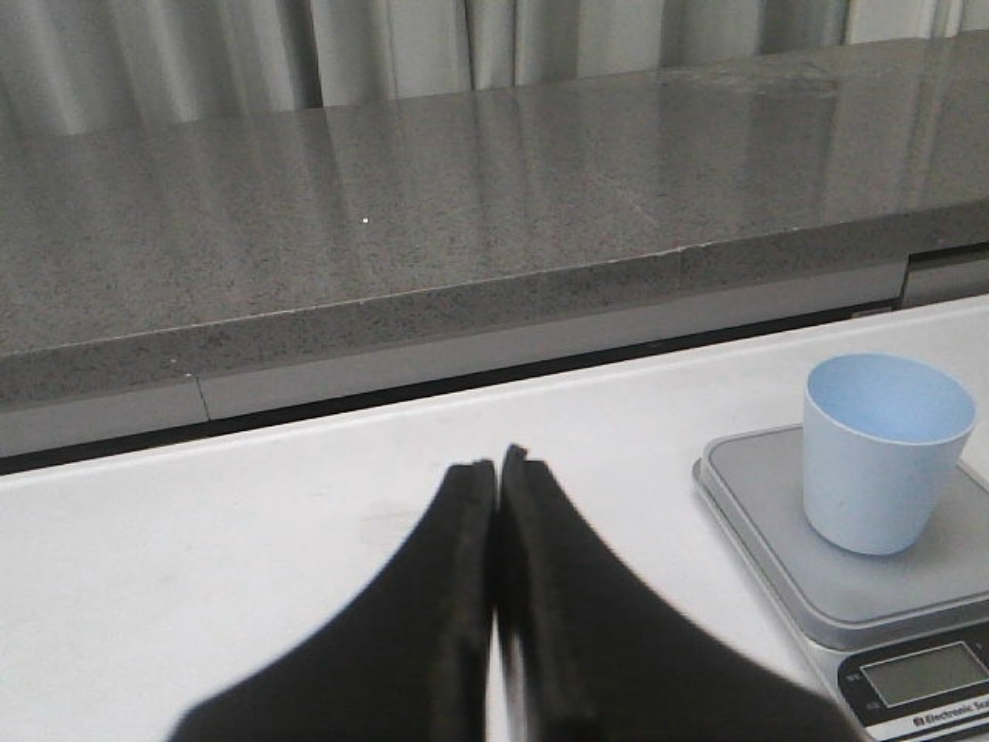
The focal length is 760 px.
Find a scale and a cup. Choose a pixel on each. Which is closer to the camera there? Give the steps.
Scale: at (890, 629), depth ≈ 35.9 cm
Cup: at (887, 418), depth ≈ 39.9 cm
Compare the depths: 35.9 < 39.9
Closer: scale
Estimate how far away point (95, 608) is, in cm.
43.7
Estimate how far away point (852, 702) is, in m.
0.34
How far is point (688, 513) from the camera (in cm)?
47.3
